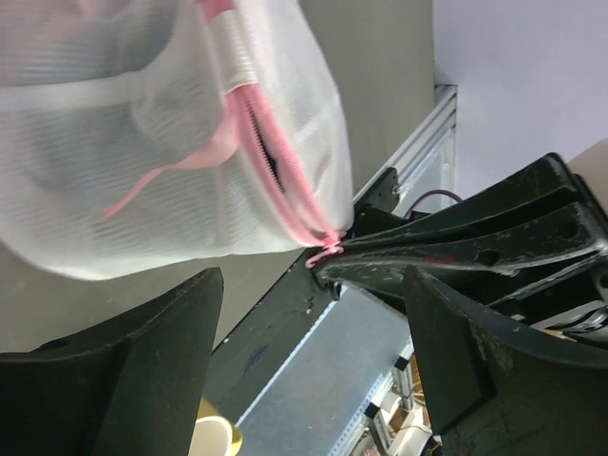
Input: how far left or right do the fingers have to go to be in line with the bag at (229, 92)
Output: The left/right displacement of the bag at (229, 92) relative to the tool tip is 1.2 in left.
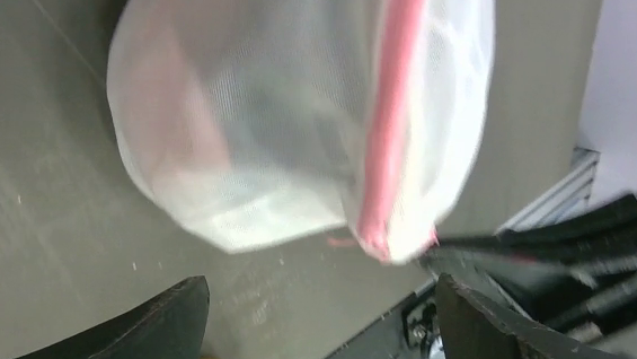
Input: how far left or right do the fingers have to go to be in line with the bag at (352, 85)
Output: The left/right displacement of the bag at (352, 85) relative to the tool tip is 0.4 in right.
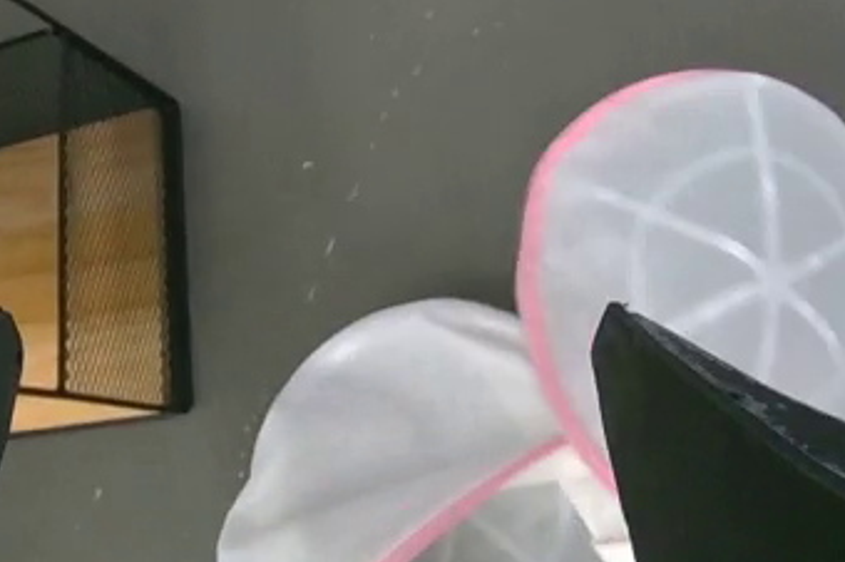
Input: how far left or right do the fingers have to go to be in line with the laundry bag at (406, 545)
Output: The left/right displacement of the laundry bag at (406, 545) relative to the tool tip is 1.1 in right.
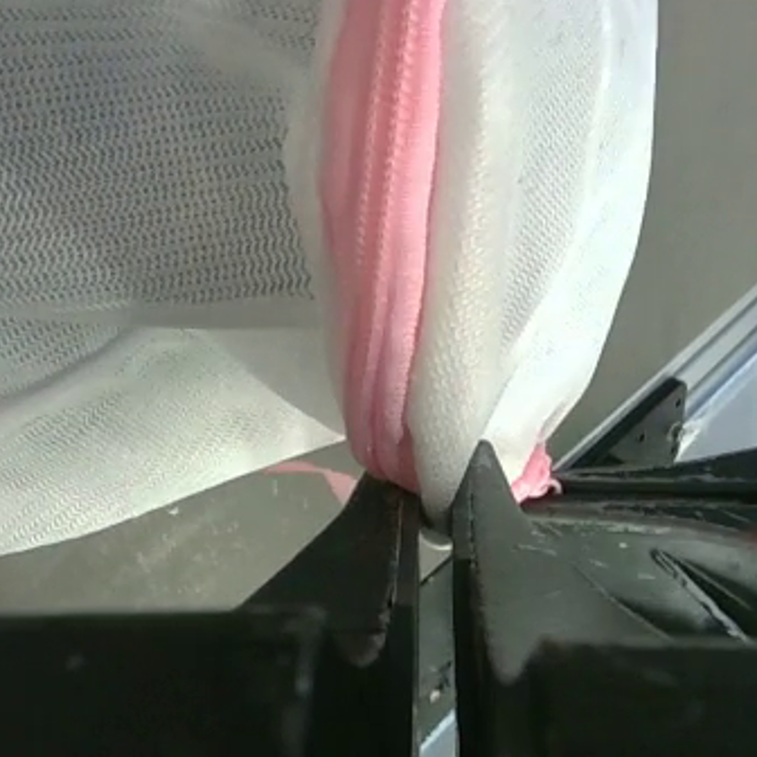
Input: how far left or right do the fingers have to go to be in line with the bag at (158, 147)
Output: The left/right displacement of the bag at (158, 147) relative to the tool tip is 1.5 in left.
